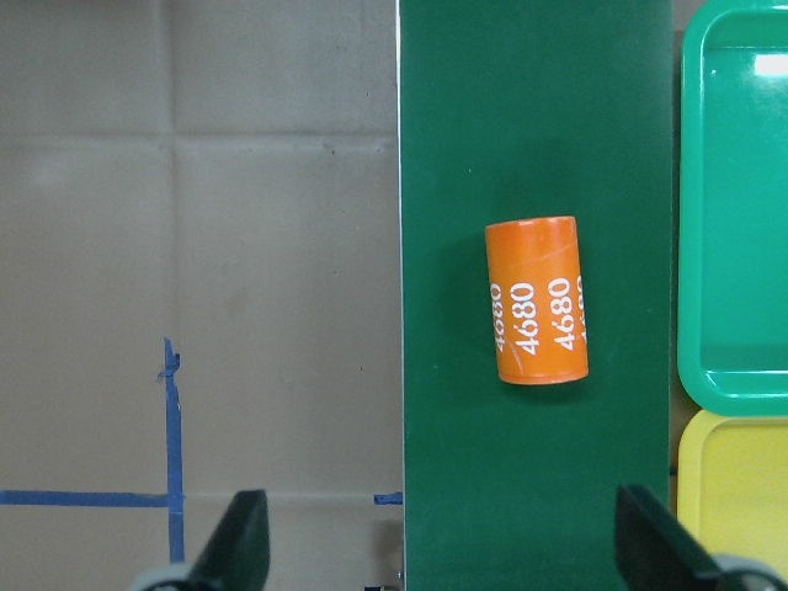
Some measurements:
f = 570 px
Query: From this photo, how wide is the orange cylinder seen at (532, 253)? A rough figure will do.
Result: 5cm
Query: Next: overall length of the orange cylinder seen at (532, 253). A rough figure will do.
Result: 8cm
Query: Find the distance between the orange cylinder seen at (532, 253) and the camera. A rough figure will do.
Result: 28cm
